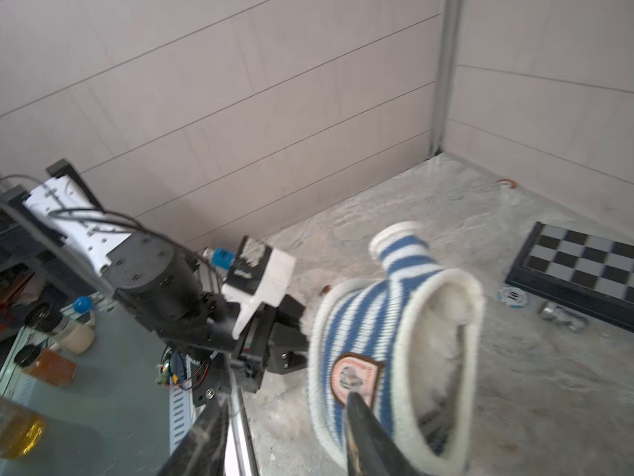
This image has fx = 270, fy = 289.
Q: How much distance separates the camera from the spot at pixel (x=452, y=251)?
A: 58.8 cm.
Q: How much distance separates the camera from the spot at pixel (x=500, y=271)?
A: 53.9 cm.
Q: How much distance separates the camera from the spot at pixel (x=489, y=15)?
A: 63.9 cm.
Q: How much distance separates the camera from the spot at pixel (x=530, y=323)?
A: 46.7 cm.
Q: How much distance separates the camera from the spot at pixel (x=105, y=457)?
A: 39.7 cm.
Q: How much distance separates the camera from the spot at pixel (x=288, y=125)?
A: 67.7 cm.
